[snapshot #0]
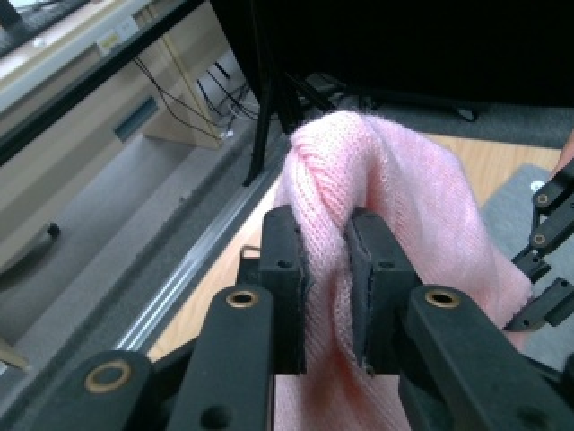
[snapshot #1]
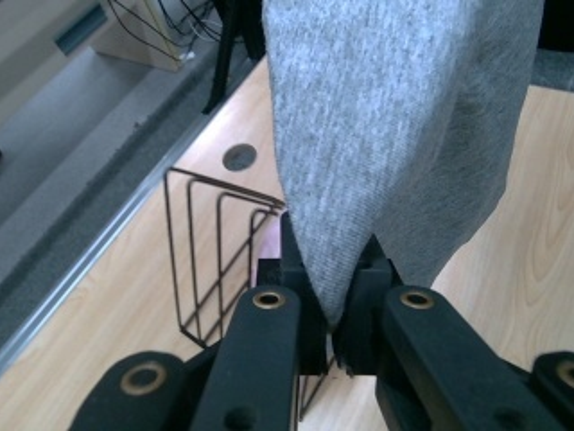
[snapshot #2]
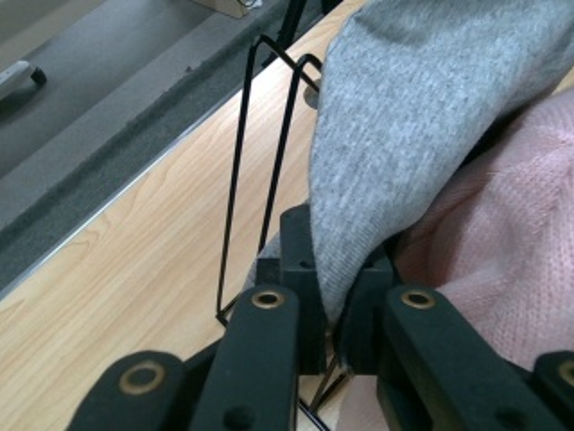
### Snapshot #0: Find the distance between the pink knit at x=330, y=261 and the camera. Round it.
About 3 in.

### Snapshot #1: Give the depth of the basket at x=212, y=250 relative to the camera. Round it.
Somewhere near 19 in.

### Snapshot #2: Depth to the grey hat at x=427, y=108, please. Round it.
3 in.

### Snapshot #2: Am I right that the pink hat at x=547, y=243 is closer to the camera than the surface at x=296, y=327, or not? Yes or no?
No.

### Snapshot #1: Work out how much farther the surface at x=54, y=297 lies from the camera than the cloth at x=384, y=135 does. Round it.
About 44 in.

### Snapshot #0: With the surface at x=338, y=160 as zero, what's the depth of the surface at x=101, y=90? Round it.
Approximately 49 in.

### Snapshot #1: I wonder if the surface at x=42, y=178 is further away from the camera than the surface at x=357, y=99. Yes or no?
Yes.

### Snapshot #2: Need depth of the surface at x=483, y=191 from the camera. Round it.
4 in.

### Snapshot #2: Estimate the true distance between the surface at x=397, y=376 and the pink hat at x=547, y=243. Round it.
It's about 2 in.

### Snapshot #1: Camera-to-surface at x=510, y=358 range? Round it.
About 14 in from the camera.

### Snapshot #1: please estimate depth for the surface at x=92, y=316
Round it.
Maybe 18 in.

